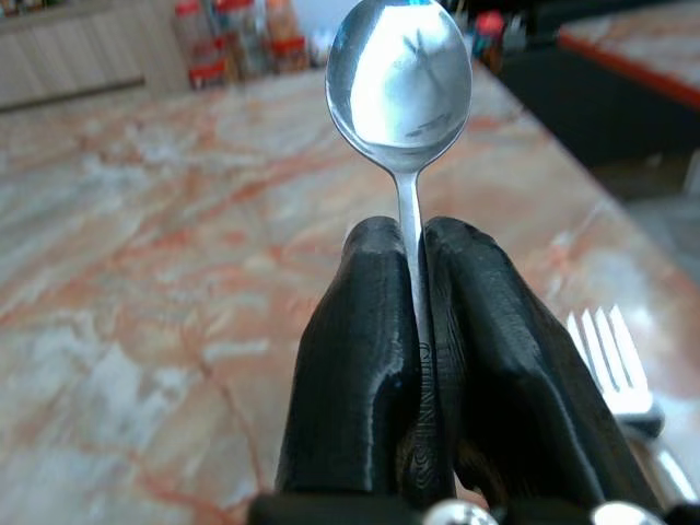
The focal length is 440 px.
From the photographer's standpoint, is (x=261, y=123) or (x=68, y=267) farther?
(x=261, y=123)

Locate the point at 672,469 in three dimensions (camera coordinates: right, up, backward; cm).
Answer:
(10.7, -7.0, -14.8)

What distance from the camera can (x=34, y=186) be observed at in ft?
1.678

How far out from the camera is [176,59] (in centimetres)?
118.0

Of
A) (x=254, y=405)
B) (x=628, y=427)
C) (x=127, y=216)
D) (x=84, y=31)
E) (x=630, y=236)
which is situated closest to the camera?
(x=628, y=427)

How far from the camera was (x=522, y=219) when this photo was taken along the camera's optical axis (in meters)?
0.285

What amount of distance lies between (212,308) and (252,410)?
0.085m

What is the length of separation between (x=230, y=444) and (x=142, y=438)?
43 millimetres

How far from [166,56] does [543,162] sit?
109.2 cm

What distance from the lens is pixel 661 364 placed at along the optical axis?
0.593 ft

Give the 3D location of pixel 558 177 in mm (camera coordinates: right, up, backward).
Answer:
(150, 58, -321)

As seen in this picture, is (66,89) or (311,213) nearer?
(311,213)

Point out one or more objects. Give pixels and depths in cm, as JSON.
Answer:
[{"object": "fork", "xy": [609, 351], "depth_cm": 18.8}, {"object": "polished metal spoon", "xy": [400, 85], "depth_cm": 11.9}]

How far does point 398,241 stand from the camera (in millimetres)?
91

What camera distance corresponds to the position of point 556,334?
6.3 cm

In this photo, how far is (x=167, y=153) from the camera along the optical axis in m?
0.523

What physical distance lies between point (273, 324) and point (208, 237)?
0.126 meters

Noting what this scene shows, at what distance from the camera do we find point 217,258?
0.312m
